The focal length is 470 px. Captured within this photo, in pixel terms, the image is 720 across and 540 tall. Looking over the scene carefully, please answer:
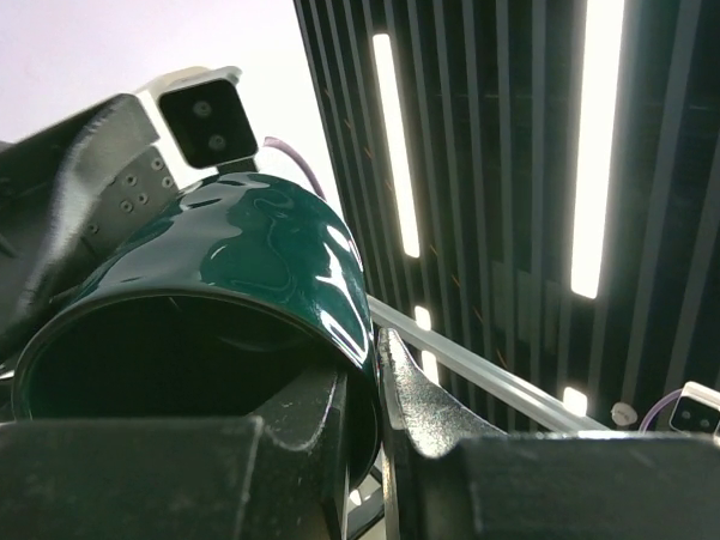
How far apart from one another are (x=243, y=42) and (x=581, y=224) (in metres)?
1.57

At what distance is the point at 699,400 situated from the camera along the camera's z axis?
20.57 inches

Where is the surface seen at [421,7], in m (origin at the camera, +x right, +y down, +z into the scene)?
(0.260, -1.116, 1.991)

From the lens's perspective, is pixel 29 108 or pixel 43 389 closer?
pixel 43 389

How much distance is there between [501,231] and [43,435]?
2.34 m

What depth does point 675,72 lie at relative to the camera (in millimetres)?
1361

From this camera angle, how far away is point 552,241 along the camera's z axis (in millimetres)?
2008

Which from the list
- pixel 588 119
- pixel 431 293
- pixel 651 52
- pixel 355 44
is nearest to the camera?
pixel 651 52

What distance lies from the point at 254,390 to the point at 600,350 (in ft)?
7.29

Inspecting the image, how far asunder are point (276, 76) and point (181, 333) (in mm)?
660

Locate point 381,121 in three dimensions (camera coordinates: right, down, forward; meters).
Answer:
(0.115, -0.795, 2.515)

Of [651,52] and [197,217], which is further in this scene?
[651,52]

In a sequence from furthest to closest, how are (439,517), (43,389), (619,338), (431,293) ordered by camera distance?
(431,293), (619,338), (43,389), (439,517)

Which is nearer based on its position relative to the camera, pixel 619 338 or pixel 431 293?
pixel 619 338

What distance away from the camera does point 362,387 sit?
113 mm

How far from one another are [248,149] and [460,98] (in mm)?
2023

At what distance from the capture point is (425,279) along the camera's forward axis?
2.81 meters

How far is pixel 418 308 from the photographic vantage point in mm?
2996

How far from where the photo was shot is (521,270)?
2222 mm

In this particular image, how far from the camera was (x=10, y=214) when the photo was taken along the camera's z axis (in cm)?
17.1

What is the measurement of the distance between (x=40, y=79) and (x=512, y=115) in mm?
1690

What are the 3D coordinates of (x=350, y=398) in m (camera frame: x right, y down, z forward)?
(-0.002, 0.032, 0.116)

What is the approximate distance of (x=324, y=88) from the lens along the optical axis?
276.7 centimetres
